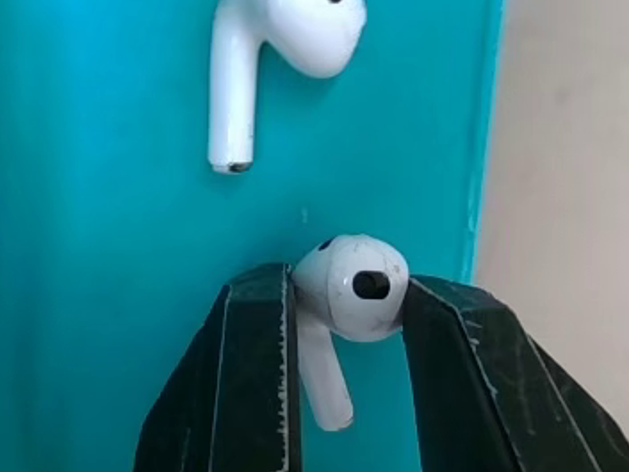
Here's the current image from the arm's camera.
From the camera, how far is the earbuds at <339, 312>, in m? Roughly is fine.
0.09 meters from the camera.

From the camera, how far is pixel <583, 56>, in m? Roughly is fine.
About 0.11 meters.

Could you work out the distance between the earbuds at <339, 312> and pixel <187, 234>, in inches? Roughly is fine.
Close to 1 inch.

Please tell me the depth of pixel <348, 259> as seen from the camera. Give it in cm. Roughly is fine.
Looks like 9 centimeters.

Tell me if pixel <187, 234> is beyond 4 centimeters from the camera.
yes

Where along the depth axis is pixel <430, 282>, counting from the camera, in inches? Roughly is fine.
Approximately 4 inches.

